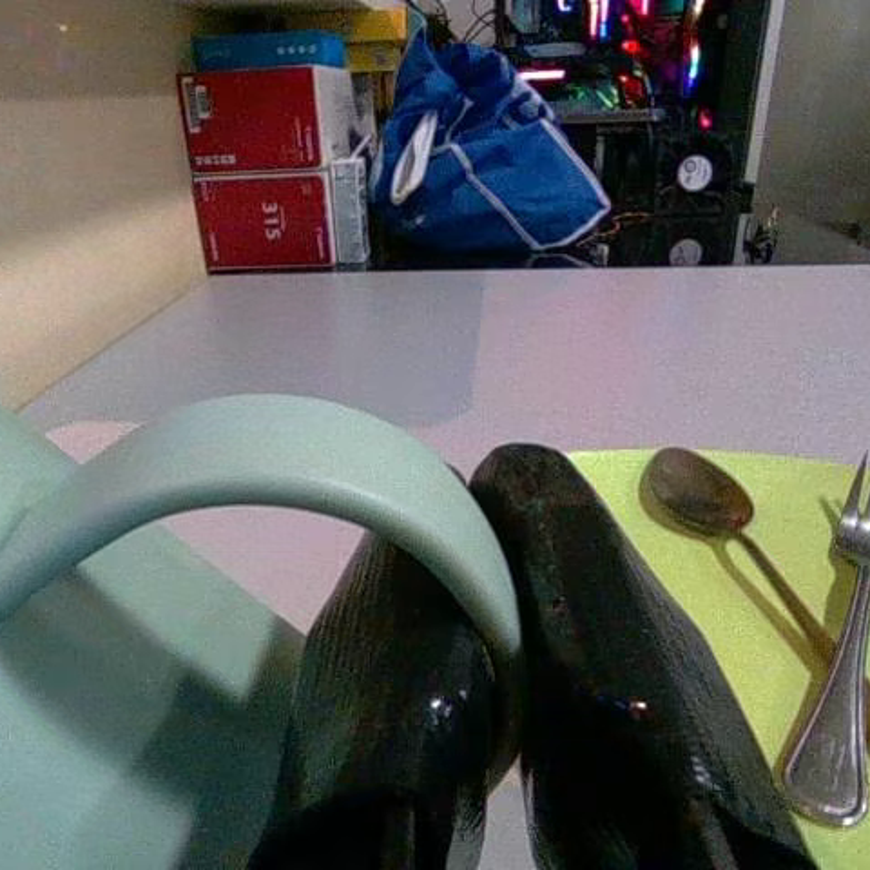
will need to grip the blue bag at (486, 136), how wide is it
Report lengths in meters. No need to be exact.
0.27 m
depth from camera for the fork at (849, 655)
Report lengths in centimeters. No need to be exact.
22 cm
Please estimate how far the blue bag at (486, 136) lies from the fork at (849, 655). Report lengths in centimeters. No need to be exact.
77 cm
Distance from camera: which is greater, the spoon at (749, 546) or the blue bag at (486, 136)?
the blue bag
